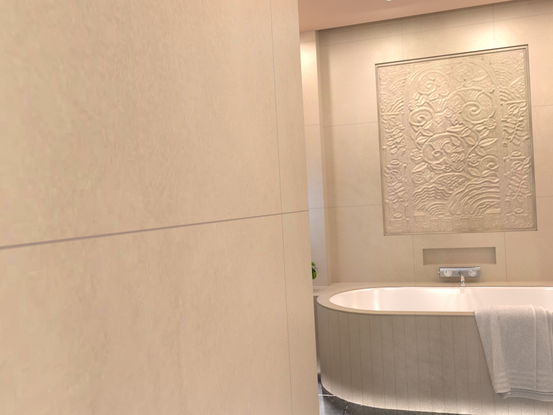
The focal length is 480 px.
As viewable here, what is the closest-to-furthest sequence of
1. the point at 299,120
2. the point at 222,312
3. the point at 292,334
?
the point at 222,312 → the point at 292,334 → the point at 299,120

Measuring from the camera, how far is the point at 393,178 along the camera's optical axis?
12.3 ft

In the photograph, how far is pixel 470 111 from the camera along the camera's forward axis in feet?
11.7

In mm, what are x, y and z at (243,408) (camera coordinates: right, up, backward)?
(-38, -237, -573)

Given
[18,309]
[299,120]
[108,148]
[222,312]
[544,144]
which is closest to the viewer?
[18,309]

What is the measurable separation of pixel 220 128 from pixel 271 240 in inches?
8.9

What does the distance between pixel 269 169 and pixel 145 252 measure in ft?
1.20

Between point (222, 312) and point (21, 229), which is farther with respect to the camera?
point (222, 312)

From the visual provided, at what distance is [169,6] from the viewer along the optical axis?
443 mm

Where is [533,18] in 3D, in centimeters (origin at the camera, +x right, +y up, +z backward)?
(181, 133, -342)

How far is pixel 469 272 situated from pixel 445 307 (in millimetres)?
333

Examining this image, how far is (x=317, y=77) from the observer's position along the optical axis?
3.71 metres

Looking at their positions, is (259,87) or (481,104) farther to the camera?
(481,104)

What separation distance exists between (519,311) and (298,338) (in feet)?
6.84

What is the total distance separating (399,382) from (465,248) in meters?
1.35

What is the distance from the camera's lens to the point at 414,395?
2.68 m

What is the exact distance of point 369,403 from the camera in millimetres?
2765

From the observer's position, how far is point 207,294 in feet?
1.61

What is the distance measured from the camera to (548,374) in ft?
7.99

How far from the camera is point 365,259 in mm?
3782

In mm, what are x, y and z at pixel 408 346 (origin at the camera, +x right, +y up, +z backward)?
(730, -770, -2679)

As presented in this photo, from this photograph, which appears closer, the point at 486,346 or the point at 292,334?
the point at 292,334

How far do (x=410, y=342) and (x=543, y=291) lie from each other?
1246 millimetres
